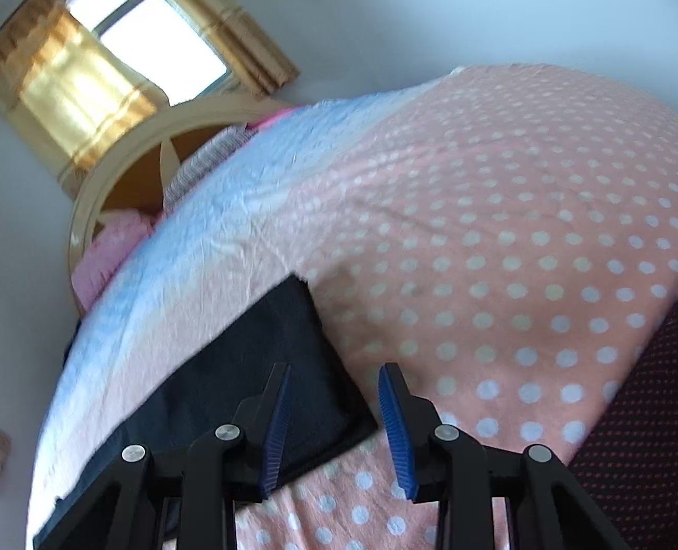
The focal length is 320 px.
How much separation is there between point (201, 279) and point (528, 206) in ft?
1.441

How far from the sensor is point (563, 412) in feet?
0.348

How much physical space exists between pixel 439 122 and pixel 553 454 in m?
0.350

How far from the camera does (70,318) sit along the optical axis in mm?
1680

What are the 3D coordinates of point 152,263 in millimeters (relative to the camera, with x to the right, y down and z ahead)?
(-554, -41, 835)

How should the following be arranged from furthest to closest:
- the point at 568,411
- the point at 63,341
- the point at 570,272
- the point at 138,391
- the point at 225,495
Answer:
the point at 63,341 > the point at 138,391 > the point at 570,272 > the point at 568,411 > the point at 225,495

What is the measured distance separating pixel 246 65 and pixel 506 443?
78.52 inches

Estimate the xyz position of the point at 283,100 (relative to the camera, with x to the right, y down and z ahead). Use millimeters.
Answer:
(-333, -1073, 1733)

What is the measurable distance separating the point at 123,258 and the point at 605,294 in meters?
1.696

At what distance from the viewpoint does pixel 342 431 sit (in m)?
0.147

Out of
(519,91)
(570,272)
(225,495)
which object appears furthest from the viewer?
(519,91)

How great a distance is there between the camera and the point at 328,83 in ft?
5.874

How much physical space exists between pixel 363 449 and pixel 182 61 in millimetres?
2193

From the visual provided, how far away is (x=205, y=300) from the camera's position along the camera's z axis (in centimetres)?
39.0

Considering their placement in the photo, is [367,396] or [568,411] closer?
[568,411]

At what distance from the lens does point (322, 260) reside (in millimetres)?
260

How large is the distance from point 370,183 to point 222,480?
29.2 centimetres

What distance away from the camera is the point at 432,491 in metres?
0.061

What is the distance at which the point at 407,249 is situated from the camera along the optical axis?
21.2 cm

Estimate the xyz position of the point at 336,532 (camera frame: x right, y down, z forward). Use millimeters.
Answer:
(-1, 132, 124)

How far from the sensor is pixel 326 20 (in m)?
1.592

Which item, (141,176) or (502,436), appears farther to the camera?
(141,176)

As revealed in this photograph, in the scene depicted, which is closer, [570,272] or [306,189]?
[570,272]
